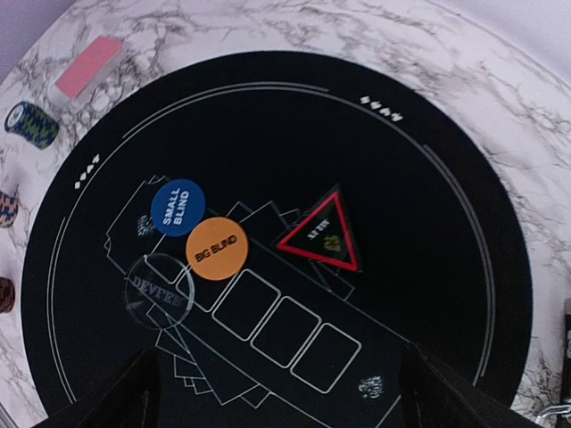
fingertip-to-red-edged black triangle lateral offset	Right 0.032 m
the red-edged black triangle ahead of fingertips along the gripper's pointing direction	0.133 m
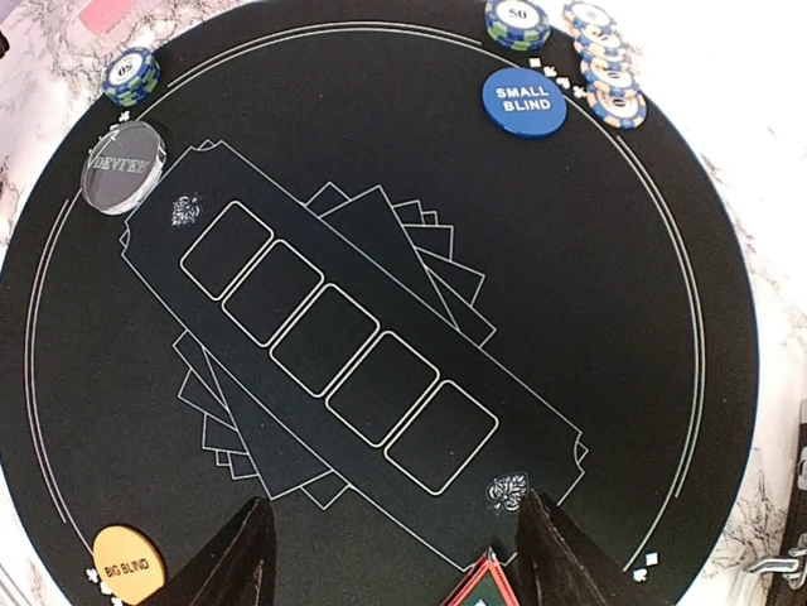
fingertip-to-blue small-blind disc lateral offset	Right 0.073 m
the blue small-blind disc ahead of fingertips along the gripper's pointing direction	0.185 m
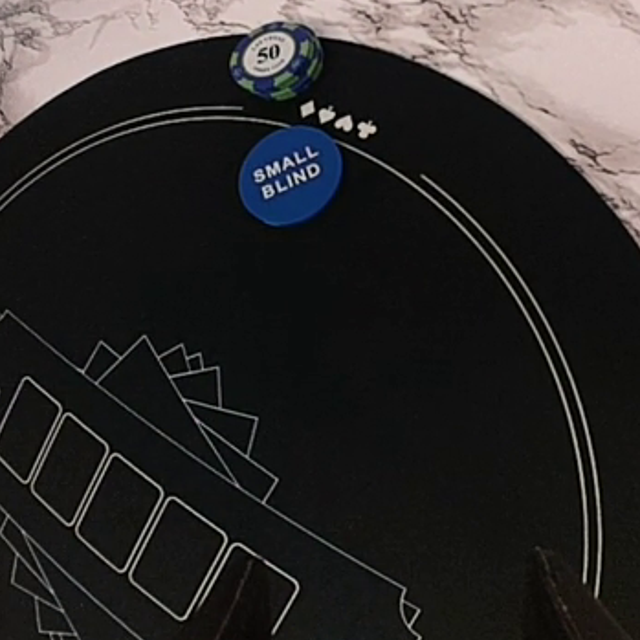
fingertip-to-blue small-blind disc @ (288, 178) lateral offset	Left 0.045 m
the blue small-blind disc @ (288, 178) ahead of fingertips along the gripper's pointing direction	0.203 m
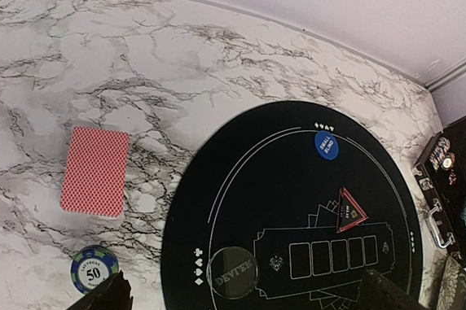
fingertip-to-red-edged black triangle lateral offset	Right 0.167 m
the red-edged black triangle ahead of fingertips along the gripper's pointing direction	0.250 m
